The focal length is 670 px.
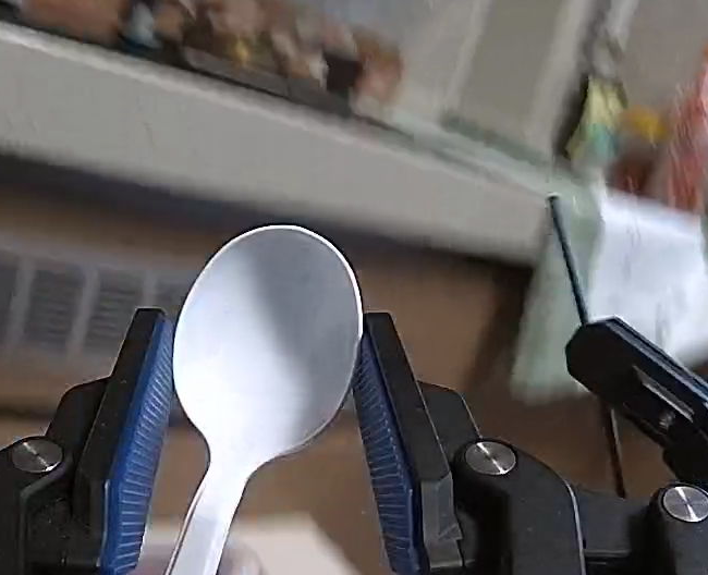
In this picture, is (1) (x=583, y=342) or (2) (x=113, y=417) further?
(1) (x=583, y=342)

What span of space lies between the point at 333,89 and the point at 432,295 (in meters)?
0.25

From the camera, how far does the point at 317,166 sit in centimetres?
38.3

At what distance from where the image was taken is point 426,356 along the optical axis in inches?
22.20

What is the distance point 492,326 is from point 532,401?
0.526ft

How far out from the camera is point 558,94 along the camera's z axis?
1103 mm

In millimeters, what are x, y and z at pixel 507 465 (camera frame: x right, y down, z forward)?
(21, 25, 88)

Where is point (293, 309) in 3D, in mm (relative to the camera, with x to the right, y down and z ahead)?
(-12, 4, 132)

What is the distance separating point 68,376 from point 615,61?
105.6 cm

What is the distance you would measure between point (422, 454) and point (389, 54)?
109.3 centimetres

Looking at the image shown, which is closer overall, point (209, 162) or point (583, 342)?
point (583, 342)

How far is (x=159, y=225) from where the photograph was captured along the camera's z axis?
369 mm

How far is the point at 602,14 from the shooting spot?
1090 mm

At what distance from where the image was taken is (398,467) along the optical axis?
3.63 inches

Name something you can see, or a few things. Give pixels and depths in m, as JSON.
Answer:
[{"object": "white plastic spoon", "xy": [258, 364], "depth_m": 0.130}]

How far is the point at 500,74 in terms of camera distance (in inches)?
44.84

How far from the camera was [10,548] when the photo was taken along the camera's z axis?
0.07m

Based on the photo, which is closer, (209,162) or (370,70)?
(209,162)
